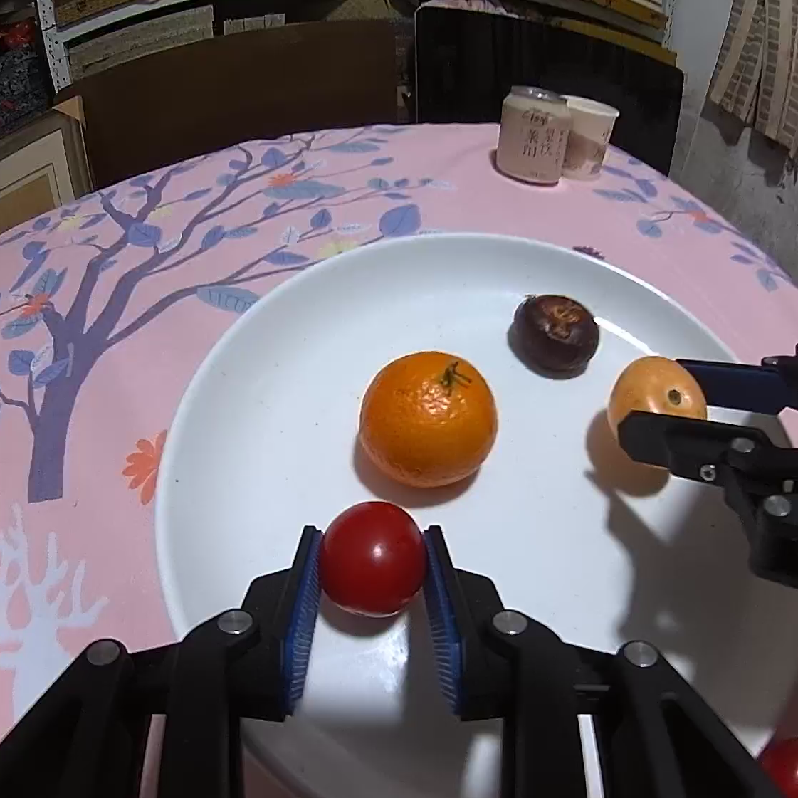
The 3D distance between the white plate near 260,456 and the red tomato near 370,562 comes to 7 cm.
The camera's distance to the red tomato near 370,562 comes out to 10 cm.
The real width of the red tomato near 370,562 is roughly 3 cm.
